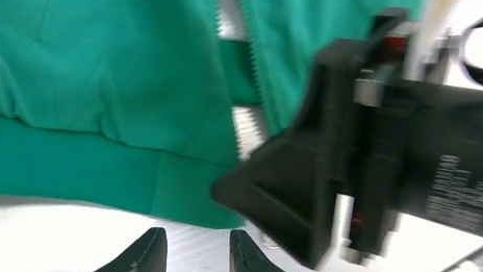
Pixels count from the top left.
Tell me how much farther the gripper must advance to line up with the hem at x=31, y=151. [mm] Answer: about 59 mm
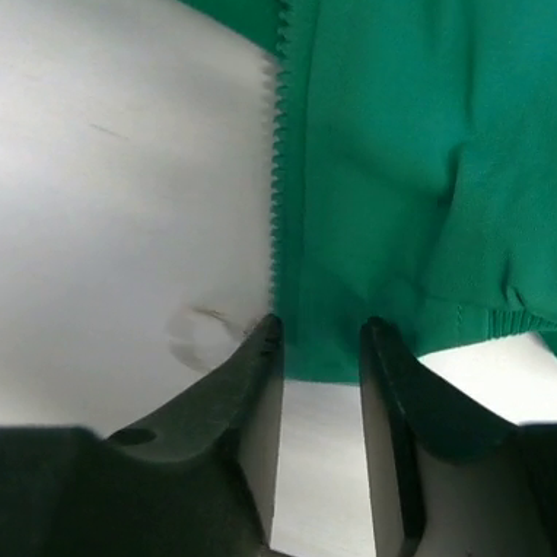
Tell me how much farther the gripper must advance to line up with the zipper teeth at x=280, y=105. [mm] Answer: about 30 mm
